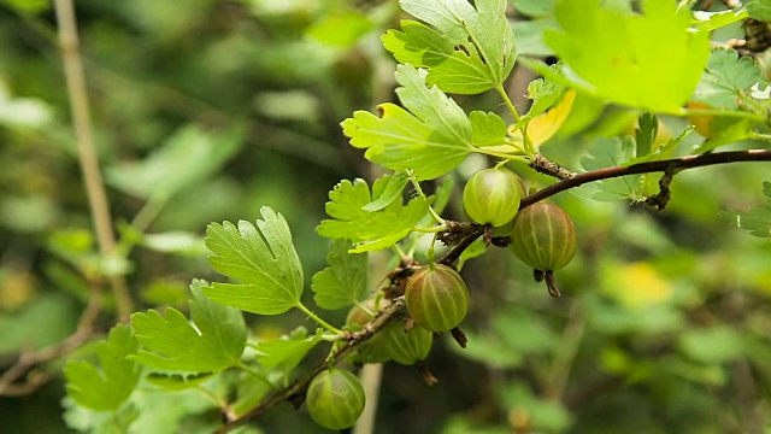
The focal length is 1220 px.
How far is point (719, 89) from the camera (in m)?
0.26
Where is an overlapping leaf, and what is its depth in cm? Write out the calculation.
Location: (413, 129)
Edges: (342, 123), (471, 135)
Apparent size = sqrt((471 - 342)**2 + (135 - 123)**2) = 130 px
True size ~ 2.8 cm
Depth = focal length * true size / apparent size = 1220 * 2.8 / 130 = 26.3 cm
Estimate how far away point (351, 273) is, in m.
0.30
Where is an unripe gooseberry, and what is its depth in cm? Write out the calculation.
Location: (543, 236)
Edges: (528, 206), (560, 268)
Apparent size = sqrt((560 - 528)**2 + (268 - 206)**2) = 70 px
True size ~ 1.6 cm
Depth = focal length * true size / apparent size = 1220 * 1.6 / 70 = 27.9 cm
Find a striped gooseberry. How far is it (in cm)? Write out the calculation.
Location: (436, 298)
Edges: (424, 267), (448, 329)
Apparent size = sqrt((448 - 424)**2 + (329 - 267)**2) = 66 px
True size ~ 1.5 cm
Depth = focal length * true size / apparent size = 1220 * 1.5 / 66 = 27.7 cm
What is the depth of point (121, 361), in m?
0.32
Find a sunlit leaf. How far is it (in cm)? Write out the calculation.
Location: (190, 338)
Edges: (139, 340), (245, 332)
Apparent size = sqrt((245 - 139)**2 + (340 - 332)**2) = 106 px
True size ~ 2.6 cm
Depth = focal length * true size / apparent size = 1220 * 2.6 / 106 = 29.9 cm
